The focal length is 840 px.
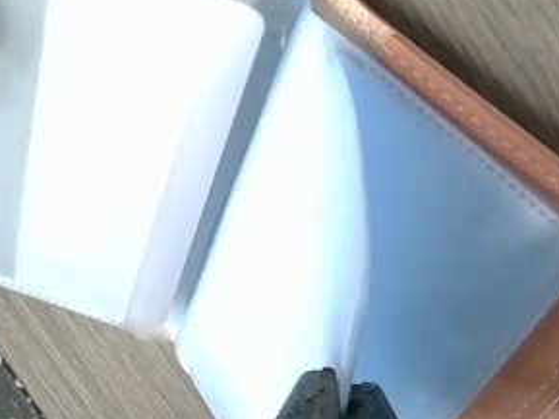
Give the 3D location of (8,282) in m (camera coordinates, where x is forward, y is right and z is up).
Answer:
(0.200, -0.062, -0.017)

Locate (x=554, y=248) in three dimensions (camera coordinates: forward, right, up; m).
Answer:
(0.127, 0.043, -0.006)

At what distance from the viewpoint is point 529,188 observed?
0.129 metres

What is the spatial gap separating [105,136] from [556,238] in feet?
0.283

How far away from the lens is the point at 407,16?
0.461 ft

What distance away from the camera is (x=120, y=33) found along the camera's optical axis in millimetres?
151

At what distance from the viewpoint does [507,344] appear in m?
0.136

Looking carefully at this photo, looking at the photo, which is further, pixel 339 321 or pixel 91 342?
pixel 91 342

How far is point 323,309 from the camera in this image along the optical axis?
6.20 inches

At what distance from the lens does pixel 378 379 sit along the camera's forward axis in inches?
6.15

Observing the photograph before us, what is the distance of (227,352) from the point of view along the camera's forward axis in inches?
7.07

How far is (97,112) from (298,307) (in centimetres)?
5.2

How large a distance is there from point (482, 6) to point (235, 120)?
0.049m

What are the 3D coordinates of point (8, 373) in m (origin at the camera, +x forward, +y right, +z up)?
(0.273, -0.086, -0.053)

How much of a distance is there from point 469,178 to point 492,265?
0.015m

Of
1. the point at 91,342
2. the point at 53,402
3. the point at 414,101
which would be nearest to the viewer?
the point at 414,101

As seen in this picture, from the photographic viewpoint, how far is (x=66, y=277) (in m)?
0.191

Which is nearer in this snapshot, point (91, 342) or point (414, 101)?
point (414, 101)

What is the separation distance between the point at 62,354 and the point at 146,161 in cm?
10.5

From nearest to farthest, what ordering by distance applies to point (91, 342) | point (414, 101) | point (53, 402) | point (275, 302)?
point (414, 101) → point (275, 302) → point (91, 342) → point (53, 402)

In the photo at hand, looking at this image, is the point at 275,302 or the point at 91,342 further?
the point at 91,342

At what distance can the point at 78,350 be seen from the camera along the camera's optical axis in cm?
24.3
